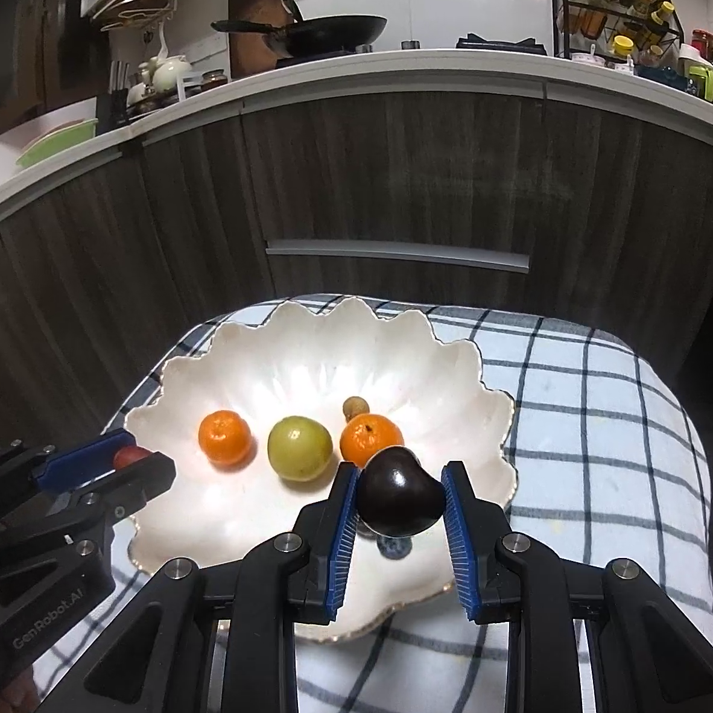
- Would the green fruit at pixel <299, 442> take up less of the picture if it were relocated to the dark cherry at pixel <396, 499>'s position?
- No.
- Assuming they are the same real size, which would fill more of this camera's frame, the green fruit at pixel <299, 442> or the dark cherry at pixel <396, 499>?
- The dark cherry.
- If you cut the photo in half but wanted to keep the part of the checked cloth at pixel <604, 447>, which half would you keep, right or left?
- Right.
